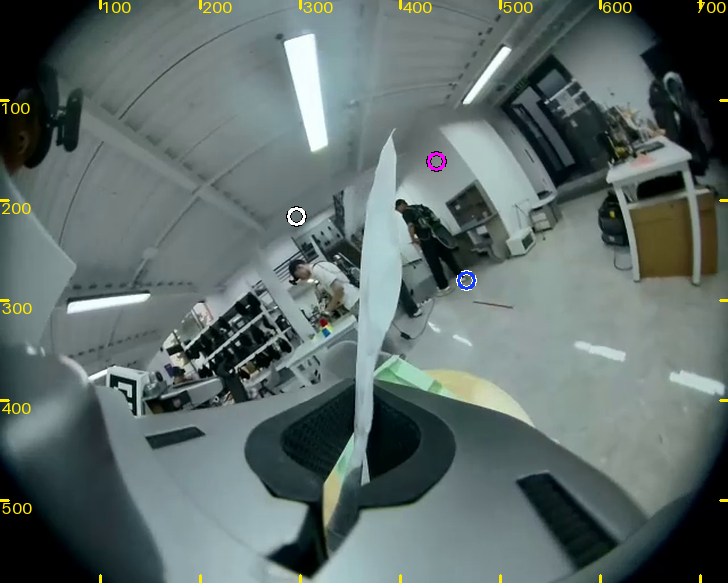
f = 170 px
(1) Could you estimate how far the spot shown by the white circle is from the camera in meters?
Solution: 2.81 meters
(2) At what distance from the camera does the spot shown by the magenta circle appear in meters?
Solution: 2.48 meters
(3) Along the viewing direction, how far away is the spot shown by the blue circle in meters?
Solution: 2.52 meters
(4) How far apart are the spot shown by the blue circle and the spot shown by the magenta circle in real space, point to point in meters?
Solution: 2.17 meters
